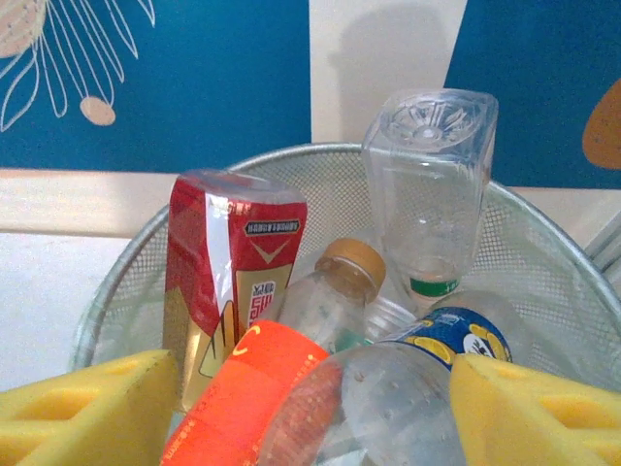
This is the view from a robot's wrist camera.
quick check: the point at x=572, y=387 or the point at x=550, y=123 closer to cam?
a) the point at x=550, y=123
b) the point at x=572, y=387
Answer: b) the point at x=572, y=387
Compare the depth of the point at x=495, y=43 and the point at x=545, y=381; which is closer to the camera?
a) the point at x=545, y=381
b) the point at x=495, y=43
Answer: a) the point at x=545, y=381
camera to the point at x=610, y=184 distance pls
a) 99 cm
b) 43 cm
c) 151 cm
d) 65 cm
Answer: b) 43 cm
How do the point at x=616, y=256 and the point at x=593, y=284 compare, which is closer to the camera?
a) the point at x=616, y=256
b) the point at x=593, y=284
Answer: b) the point at x=593, y=284
